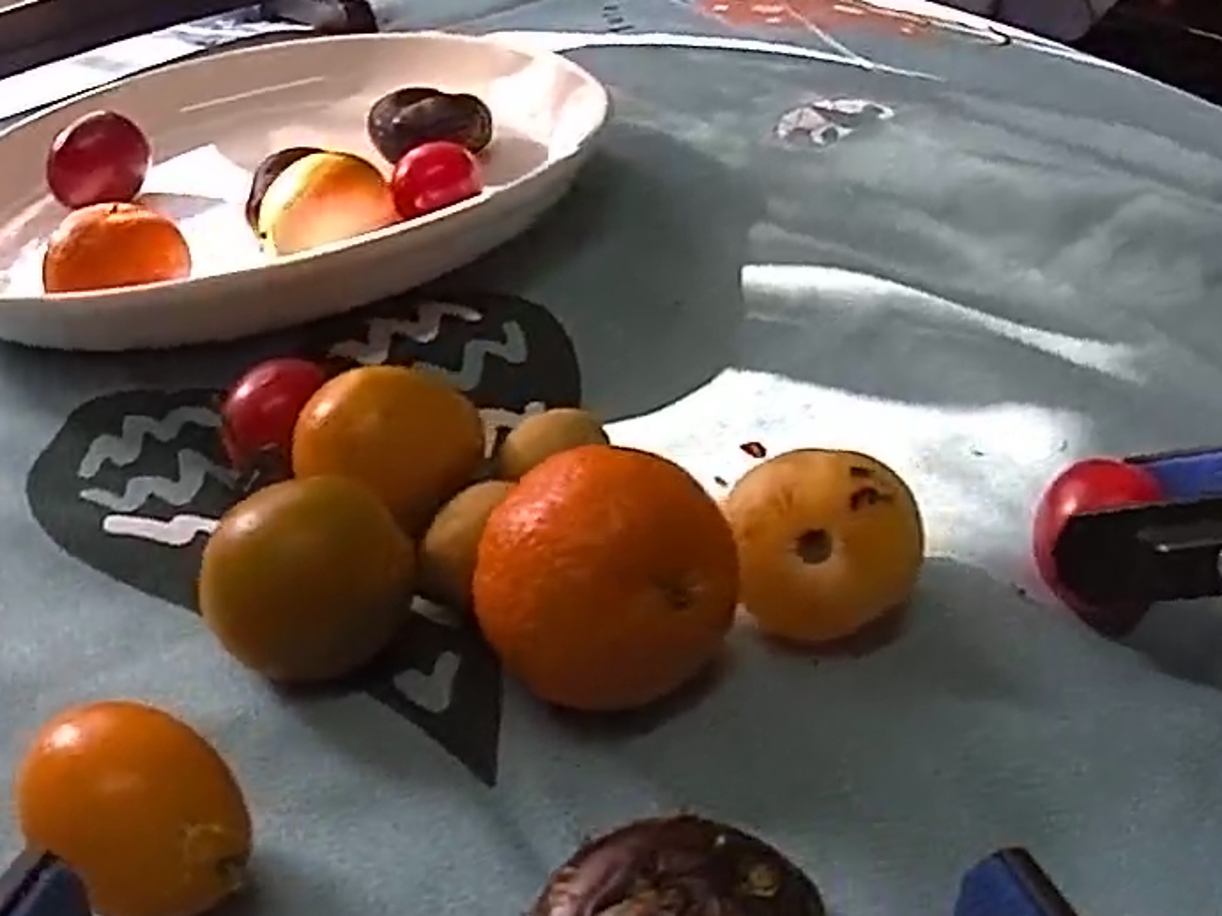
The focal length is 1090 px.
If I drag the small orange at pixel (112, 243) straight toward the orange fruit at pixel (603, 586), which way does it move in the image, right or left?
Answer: right
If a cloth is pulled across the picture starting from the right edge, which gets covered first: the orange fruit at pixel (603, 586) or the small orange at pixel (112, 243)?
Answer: the orange fruit
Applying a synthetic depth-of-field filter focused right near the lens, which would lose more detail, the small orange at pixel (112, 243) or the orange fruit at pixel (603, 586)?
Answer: the small orange
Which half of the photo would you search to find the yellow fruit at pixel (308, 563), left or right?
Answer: left
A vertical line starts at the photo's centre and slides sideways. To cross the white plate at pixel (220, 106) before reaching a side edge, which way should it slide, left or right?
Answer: left
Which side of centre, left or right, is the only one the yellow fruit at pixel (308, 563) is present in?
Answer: left
